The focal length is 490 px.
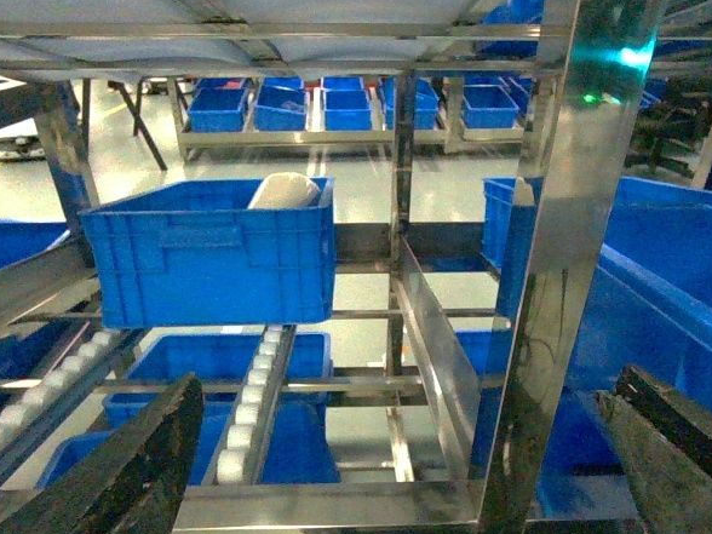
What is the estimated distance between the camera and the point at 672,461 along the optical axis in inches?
3.20

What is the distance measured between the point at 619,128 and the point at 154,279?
0.57m

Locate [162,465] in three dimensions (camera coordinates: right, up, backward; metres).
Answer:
(-0.032, -0.033, -0.082)

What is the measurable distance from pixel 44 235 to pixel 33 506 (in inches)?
48.04

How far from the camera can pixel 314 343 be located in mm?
1159

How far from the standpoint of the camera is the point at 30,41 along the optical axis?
1.607ft

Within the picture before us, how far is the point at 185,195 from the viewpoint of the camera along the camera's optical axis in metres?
0.97

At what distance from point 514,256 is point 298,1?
25.4 cm

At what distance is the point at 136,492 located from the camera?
0.245 feet

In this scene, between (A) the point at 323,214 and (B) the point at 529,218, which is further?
(A) the point at 323,214

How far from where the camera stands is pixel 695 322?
0.983 feet

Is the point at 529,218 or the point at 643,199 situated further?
the point at 643,199

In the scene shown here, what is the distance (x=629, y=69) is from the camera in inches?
8.06

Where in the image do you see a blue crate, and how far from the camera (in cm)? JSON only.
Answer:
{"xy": [212, 251], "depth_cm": 63.0}

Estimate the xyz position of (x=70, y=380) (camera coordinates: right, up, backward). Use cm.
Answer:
(-32.5, -13.1, -56.5)

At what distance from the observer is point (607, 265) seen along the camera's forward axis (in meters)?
0.41

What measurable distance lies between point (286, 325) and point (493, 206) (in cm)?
48.9

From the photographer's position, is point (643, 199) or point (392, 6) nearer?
point (392, 6)
